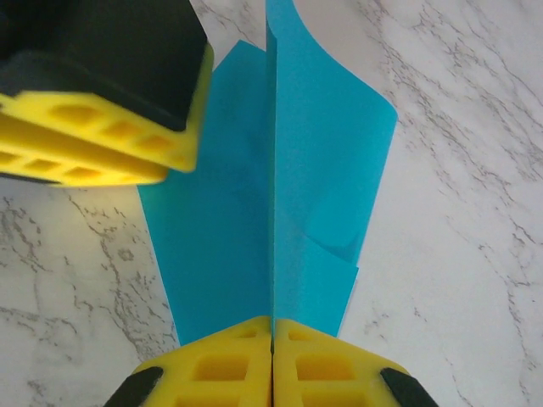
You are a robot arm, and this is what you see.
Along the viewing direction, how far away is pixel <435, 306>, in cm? Close to 13.5 centimeters.
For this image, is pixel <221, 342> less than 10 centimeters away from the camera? yes
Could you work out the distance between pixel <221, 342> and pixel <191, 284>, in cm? Approximately 4.7 centimeters.
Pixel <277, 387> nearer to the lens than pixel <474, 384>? yes
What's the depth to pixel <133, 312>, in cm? Close to 10.9 centimeters.
